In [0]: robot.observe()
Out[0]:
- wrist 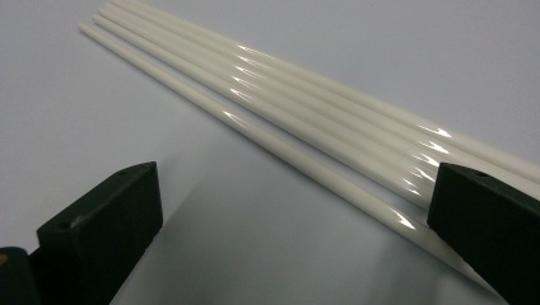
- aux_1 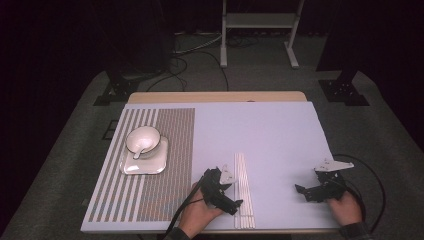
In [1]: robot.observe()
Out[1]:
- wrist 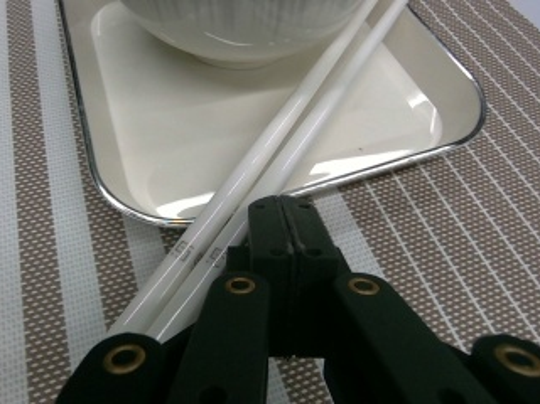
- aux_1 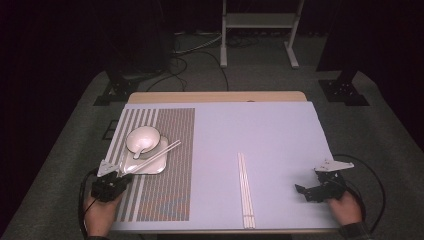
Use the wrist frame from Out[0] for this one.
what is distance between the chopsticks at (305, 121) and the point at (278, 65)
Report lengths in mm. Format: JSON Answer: {"value_mm": 32}
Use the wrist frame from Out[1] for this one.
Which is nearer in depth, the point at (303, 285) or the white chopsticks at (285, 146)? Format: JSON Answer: {"value": "point at (303, 285)"}
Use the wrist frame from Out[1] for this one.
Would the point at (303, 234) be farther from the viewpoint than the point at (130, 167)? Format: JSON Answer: {"value": false}
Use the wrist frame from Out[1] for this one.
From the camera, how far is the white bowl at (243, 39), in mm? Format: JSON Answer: {"value_mm": 121}
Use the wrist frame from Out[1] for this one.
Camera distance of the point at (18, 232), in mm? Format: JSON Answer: {"value_mm": 119}
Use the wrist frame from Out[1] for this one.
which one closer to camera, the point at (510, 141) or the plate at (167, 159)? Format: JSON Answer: {"value": "plate at (167, 159)"}
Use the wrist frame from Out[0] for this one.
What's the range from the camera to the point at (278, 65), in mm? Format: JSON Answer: {"value_mm": 127}
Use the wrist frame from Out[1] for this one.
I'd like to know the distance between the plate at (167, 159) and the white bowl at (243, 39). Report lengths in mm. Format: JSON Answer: {"value_mm": 52}
